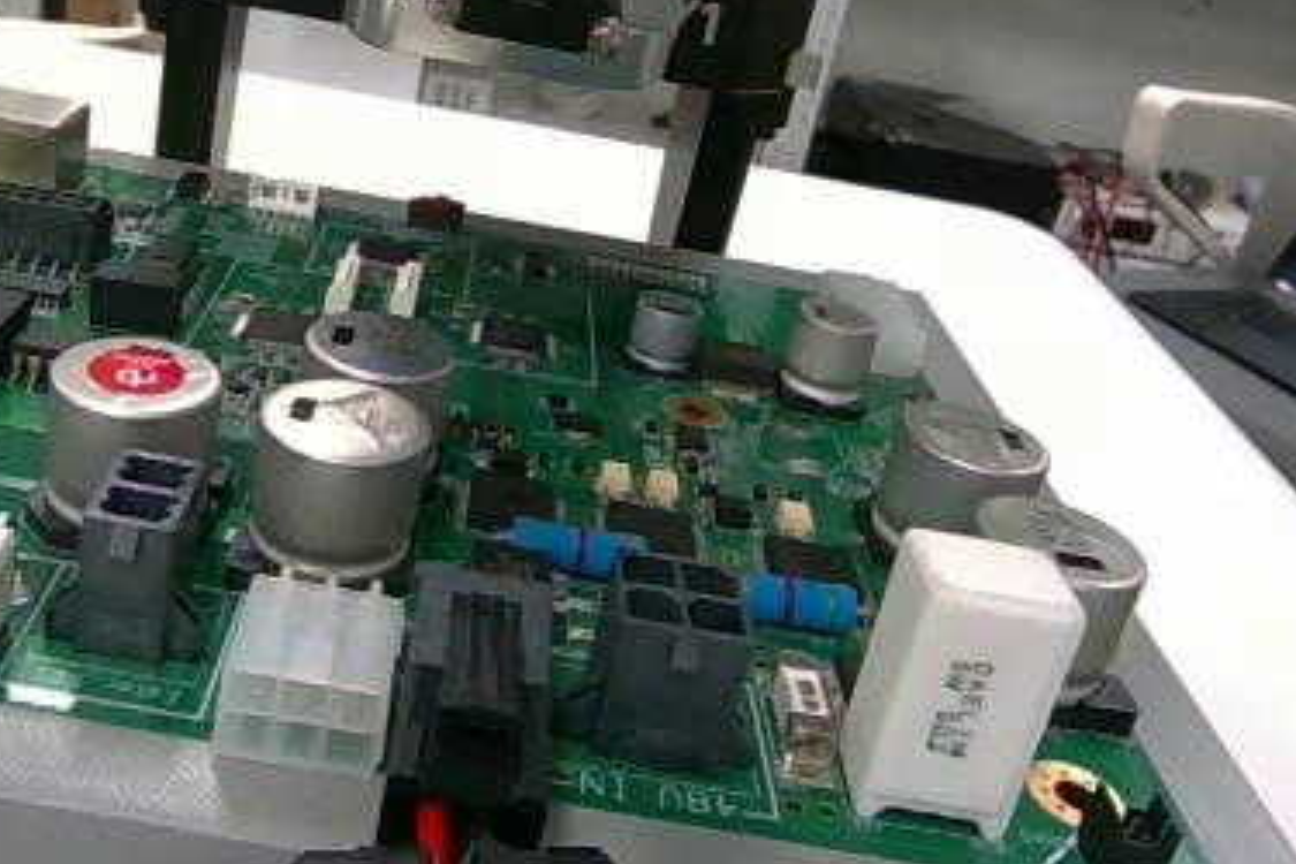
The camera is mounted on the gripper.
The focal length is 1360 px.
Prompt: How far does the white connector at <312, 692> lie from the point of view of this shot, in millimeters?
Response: 113 millimeters

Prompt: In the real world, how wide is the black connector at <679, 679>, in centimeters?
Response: 1.4 centimeters

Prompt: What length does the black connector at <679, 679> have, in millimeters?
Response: 19 millimeters

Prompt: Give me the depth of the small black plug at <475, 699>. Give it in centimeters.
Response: 11.4 centimeters

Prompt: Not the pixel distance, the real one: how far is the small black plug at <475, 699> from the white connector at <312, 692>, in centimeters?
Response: 1.4 centimeters

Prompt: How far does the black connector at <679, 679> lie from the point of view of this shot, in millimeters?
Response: 119 millimeters

